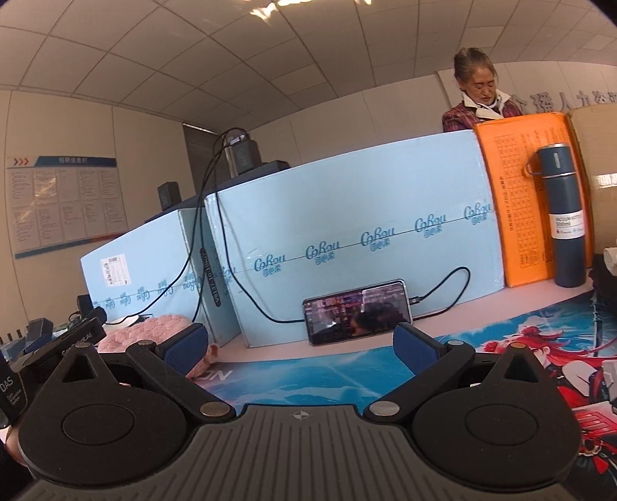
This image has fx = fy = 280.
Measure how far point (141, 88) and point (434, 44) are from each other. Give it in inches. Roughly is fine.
130 in
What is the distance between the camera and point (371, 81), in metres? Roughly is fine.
3.44 m
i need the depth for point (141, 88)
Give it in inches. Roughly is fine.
86 in
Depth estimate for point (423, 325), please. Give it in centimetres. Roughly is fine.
40 cm
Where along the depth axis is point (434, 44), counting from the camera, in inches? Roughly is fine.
97 in
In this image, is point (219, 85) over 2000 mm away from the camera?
yes
